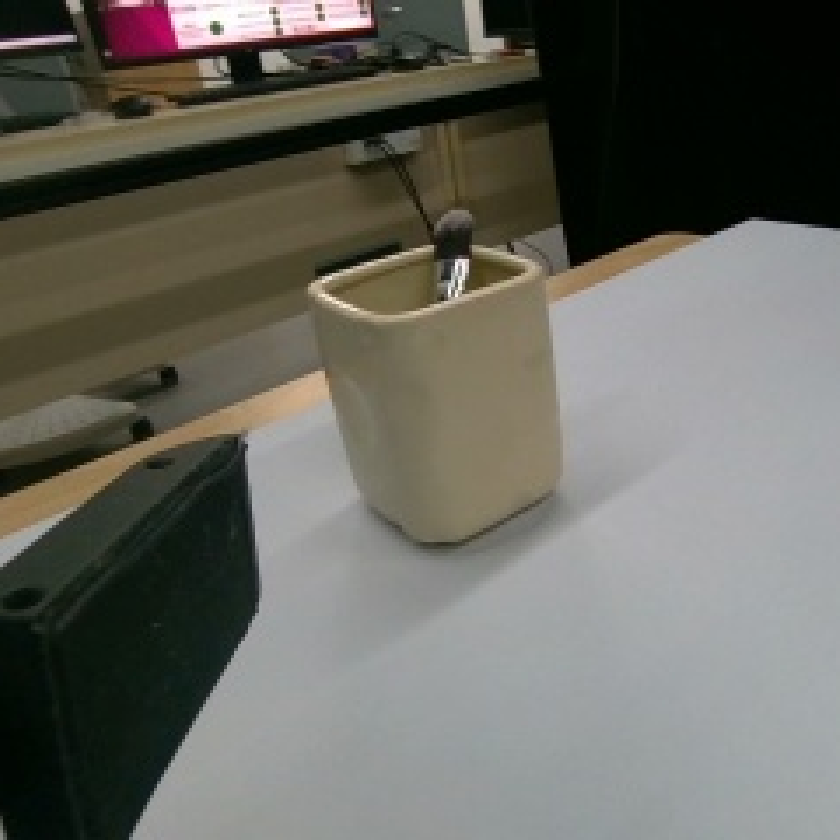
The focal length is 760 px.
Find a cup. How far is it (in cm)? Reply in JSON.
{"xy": [442, 390], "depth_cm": 29.0}
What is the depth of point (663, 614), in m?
0.277
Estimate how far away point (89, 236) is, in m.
1.299
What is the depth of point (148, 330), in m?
1.423
